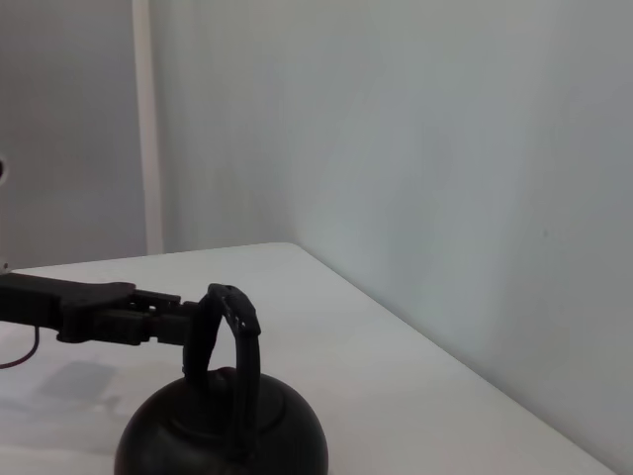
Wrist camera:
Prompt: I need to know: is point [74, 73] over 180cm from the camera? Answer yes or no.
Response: No.

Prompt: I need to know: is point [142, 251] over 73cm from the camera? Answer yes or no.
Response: Yes.

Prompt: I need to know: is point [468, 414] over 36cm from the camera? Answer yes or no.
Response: Yes.

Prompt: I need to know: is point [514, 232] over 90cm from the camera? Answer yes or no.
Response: No.

